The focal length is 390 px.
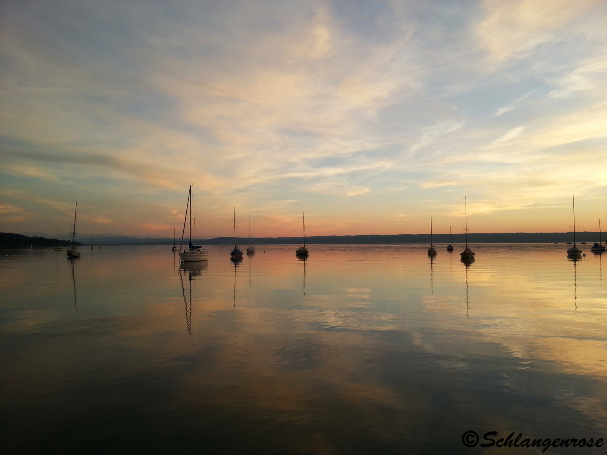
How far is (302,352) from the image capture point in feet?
47.0

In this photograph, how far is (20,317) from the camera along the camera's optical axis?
20875 mm

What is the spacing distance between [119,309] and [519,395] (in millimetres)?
21306

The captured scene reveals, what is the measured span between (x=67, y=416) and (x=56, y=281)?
3577cm

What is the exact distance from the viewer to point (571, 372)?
11945 mm

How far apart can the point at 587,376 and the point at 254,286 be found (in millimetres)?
27246

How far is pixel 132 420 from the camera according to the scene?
354 inches

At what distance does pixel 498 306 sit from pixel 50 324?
24613 millimetres

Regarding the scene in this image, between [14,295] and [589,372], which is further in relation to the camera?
[14,295]

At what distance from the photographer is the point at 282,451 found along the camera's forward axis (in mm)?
7652

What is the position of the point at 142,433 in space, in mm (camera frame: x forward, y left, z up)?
(8391, 3474, -4437)

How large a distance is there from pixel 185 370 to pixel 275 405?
13.4 ft

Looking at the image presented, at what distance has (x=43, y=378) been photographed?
11828 millimetres

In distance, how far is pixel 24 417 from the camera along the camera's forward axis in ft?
30.0

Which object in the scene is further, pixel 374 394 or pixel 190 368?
pixel 190 368

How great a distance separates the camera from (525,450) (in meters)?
7.77

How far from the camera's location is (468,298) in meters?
26.8

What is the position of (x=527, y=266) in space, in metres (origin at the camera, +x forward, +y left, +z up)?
(56.59, -32.62, -5.67)

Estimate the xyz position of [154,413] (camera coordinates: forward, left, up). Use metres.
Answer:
(9.32, 3.57, -4.46)

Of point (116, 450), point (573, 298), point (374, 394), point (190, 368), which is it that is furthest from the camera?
point (573, 298)

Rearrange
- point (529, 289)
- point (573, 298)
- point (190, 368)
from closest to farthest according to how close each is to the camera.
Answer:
point (190, 368), point (573, 298), point (529, 289)

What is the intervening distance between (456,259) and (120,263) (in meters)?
67.1

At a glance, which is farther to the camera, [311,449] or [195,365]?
[195,365]
